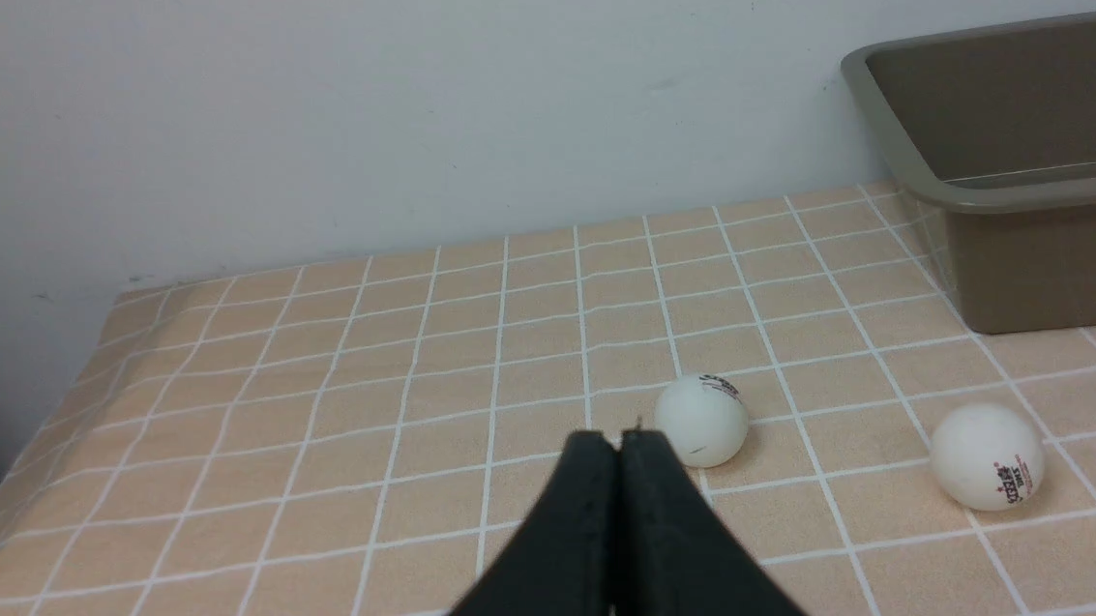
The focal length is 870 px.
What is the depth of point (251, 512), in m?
0.384
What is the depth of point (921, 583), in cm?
30.2
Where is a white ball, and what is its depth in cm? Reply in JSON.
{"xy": [985, 443], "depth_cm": 30.7}
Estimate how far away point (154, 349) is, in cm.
52.1
